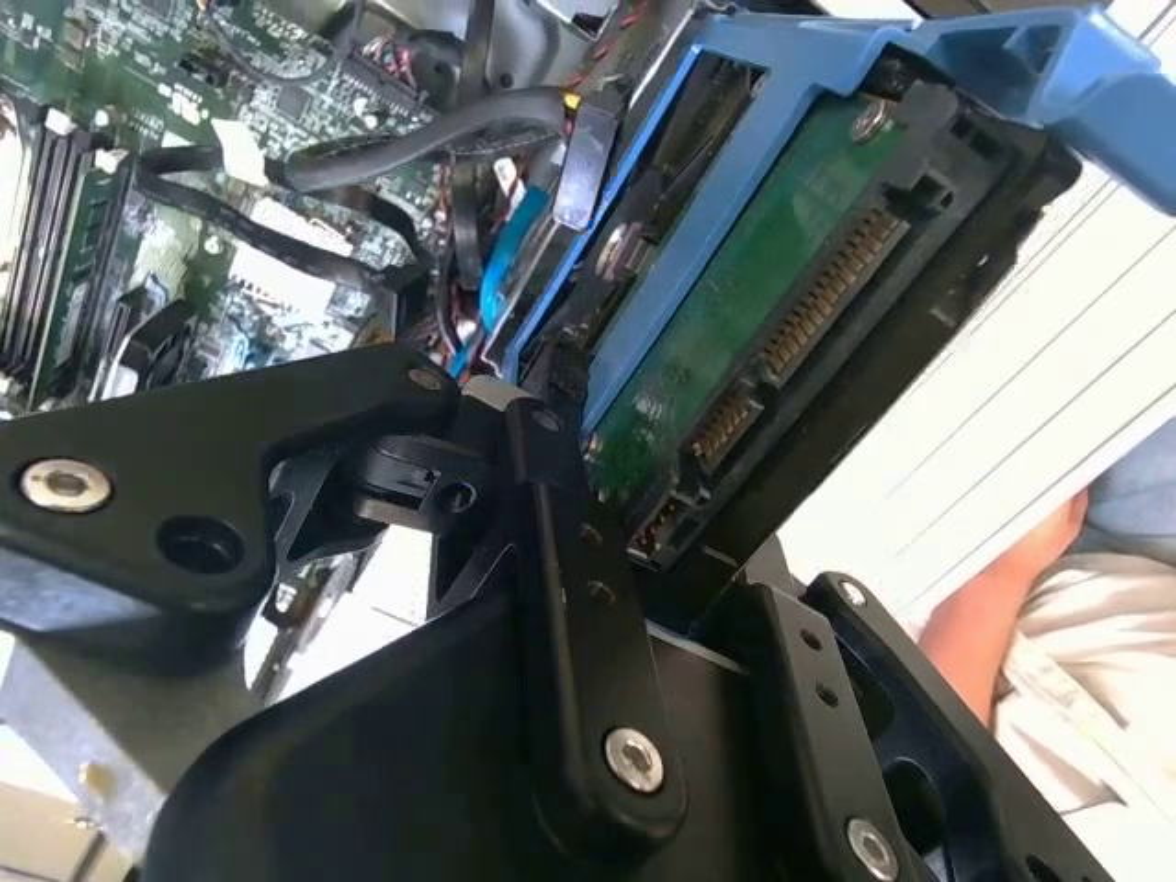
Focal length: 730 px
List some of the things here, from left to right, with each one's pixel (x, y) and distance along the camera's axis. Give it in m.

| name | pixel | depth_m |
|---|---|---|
| green computer motherboard | [87, 85] | 0.299 |
| black cable | [344, 43] | 0.292 |
| black cable | [384, 285] | 0.155 |
| black cable | [441, 300] | 0.271 |
| black cable | [474, 54] | 0.220 |
| black cable | [509, 122] | 0.134 |
| blue cable | [533, 203] | 0.252 |

